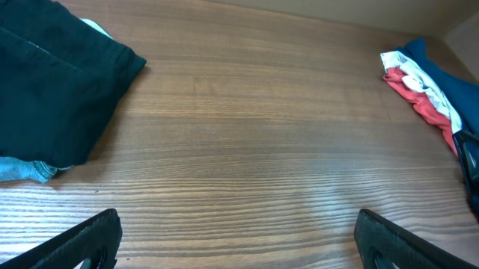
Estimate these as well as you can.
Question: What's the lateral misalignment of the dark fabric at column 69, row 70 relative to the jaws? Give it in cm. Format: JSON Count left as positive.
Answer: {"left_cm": 25.1}

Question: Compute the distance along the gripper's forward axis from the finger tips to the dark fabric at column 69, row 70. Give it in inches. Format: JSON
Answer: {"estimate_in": 11.3}

